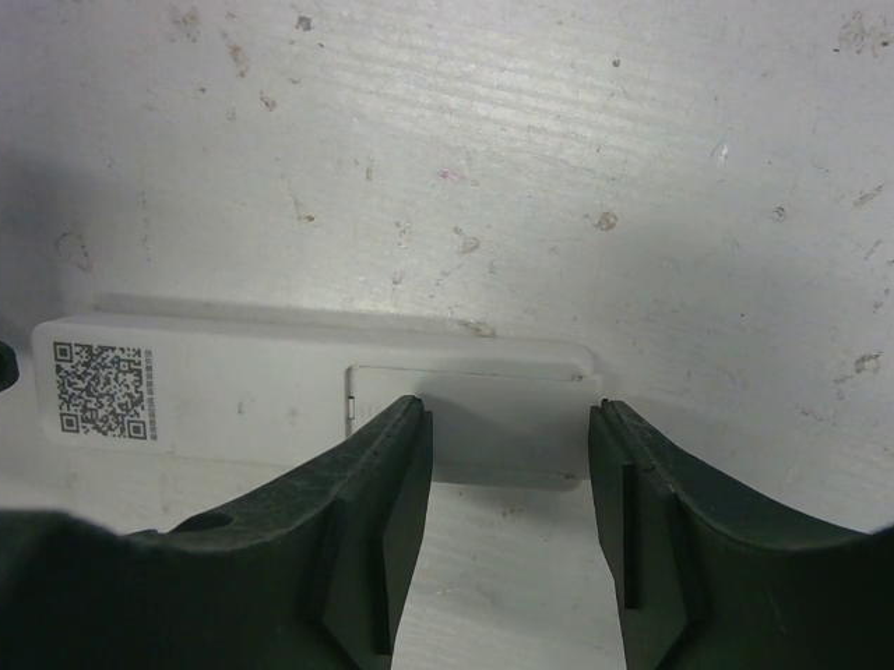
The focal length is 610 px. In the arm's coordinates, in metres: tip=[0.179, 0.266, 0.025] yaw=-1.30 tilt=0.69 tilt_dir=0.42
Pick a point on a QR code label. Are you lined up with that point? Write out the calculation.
QR code label: at (101, 373)
Going straight down, the gripper lands at: (509, 408)
Offset right in the image ~ -0.109 m
Offset up in the image ~ 0.005 m
Image right, in the arm's axes = (cos(yaw), sin(yaw)) = (cos(-1.30), sin(-1.30)) = (0.267, -0.964)
Image up, in the arm's axes = (-sin(yaw), cos(yaw)) = (0.964, 0.267)
Move = offset right * image right + offset up * image up = -0.109 * (0.267, -0.964) + 0.005 * (0.964, 0.267) = (-0.024, 0.106) m
Goal = tip + move = (0.179, 0.266) + (-0.024, 0.106) = (0.155, 0.372) m
Length of the move = sqrt((-0.024)**2 + 0.106**2) = 0.109 m
Lined up (within 0.02 m)? 0.109 >= 0.02, so no
